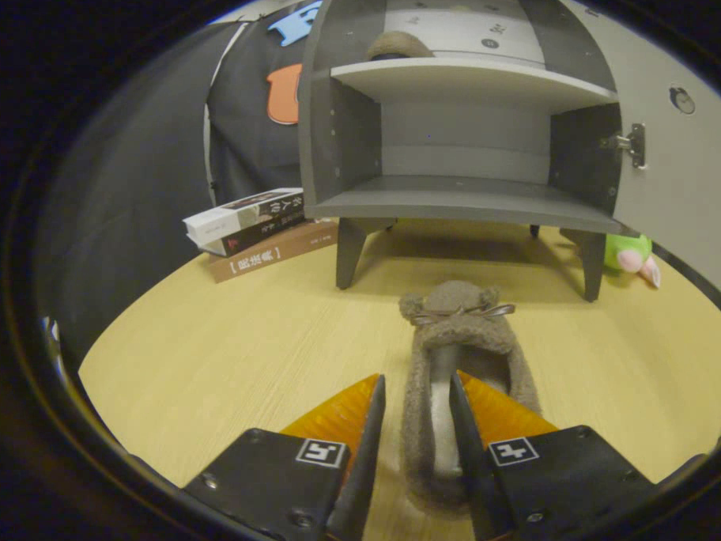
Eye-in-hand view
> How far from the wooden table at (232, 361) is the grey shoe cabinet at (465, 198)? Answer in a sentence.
The estimated distance from the wooden table at (232, 361) to the grey shoe cabinet at (465, 198) is 33.7 cm.
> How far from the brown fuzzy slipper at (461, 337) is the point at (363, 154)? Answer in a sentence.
The estimated distance from the brown fuzzy slipper at (461, 337) to the point at (363, 154) is 35.5 cm.
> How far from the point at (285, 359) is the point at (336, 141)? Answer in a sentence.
The estimated distance from the point at (285, 359) to the point at (336, 141) is 29.3 cm.
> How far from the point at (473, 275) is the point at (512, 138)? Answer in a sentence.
The estimated distance from the point at (473, 275) to the point at (512, 138) is 32.1 cm.
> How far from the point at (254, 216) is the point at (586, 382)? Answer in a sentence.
The estimated distance from the point at (254, 216) to the point at (586, 382) is 54.1 cm.
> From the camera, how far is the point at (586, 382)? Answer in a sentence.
From where the picture was taken, the point at (586, 382) is about 14.9 cm away.
